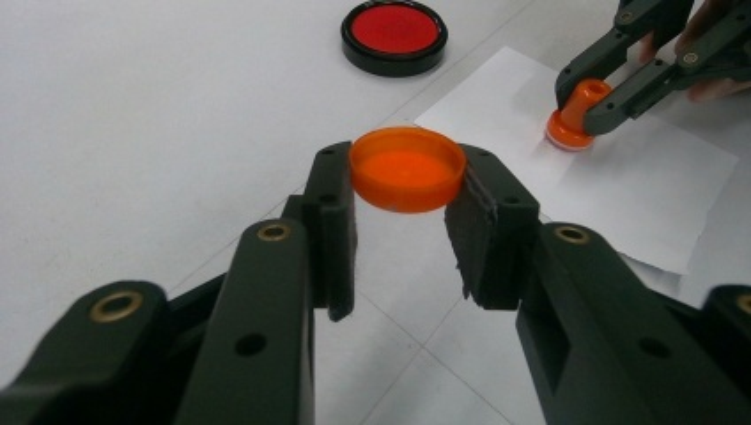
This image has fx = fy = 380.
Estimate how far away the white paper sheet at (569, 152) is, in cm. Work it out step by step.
Physical size ~ 14.4 cm
Opposite edges: (448, 95), (705, 216)
Size in pixels = sqrt((705 - 448)**2 + (216 - 95)**2) = 284 px
Depth = focal length * physical size / size in pixels = 380 * 14.4 / 284 = 19.3 cm
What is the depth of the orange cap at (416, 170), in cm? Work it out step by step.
Physical size ~ 3.0 cm
Opposite edges: (351, 170), (463, 170)
Size in pixels = 463 - 351 = 112 px
Depth = focal length * physical size / size in pixels = 380 * 3.0 / 112 = 10.2 cm
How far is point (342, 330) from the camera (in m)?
0.150
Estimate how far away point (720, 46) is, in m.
0.166
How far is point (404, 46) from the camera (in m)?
0.235
